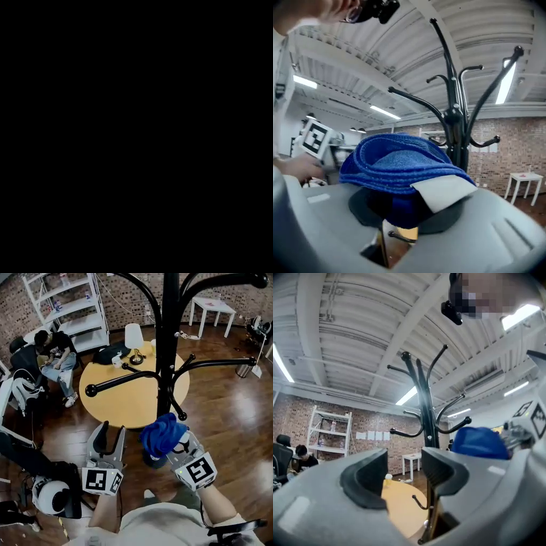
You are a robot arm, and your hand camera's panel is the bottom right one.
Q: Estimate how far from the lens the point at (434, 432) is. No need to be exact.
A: I'd estimate 24 cm.
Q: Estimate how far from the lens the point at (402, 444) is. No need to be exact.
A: I'd estimate 280 cm.
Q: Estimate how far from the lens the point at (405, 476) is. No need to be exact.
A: I'd estimate 220 cm.
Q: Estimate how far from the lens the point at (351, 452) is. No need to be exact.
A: I'd estimate 175 cm.
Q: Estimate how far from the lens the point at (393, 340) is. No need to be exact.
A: I'd estimate 96 cm.
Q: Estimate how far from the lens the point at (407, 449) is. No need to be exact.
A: I'd estimate 286 cm.
